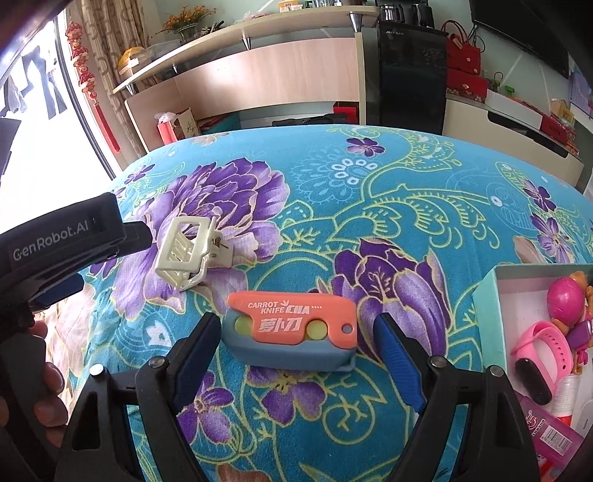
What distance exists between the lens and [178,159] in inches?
12.06

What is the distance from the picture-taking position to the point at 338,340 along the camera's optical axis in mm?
101

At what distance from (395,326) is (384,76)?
113.8cm

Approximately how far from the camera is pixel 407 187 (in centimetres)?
18.0

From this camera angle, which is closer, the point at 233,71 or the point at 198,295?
the point at 198,295

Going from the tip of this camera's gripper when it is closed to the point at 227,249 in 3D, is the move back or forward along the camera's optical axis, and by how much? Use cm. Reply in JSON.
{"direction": "forward", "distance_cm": 3.5}

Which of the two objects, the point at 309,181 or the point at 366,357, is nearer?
the point at 366,357

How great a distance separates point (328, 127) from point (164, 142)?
1310 millimetres

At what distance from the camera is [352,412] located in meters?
0.09

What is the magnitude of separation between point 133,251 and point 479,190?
11.54 inches

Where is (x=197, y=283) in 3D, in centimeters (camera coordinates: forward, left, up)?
(14.6, 6.8, -2.0)

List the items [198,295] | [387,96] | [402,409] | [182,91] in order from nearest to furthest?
[402,409] → [198,295] → [387,96] → [182,91]

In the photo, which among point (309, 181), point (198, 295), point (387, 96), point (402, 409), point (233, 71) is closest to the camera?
point (402, 409)

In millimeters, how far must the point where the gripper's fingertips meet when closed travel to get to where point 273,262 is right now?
44

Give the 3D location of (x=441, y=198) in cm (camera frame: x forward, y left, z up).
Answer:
(16.9, -13.1, 5.1)

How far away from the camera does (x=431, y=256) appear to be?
140 millimetres

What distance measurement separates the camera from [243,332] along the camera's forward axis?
0.11 m

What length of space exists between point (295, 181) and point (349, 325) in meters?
0.15

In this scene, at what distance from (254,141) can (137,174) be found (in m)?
0.23

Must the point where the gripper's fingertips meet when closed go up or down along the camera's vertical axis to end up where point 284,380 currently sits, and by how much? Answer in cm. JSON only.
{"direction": "down", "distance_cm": 3.0}

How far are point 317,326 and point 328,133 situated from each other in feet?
0.81

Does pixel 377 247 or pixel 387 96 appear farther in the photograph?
pixel 387 96

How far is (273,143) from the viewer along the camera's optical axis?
10.63 inches

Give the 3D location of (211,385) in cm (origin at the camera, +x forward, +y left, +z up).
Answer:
(10.6, 4.7, -7.3)

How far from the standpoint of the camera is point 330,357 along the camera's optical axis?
9.8 cm

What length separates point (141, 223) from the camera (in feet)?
0.40

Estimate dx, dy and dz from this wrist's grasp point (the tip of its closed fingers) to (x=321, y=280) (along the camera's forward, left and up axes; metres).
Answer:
(0.013, -0.015, 0.020)
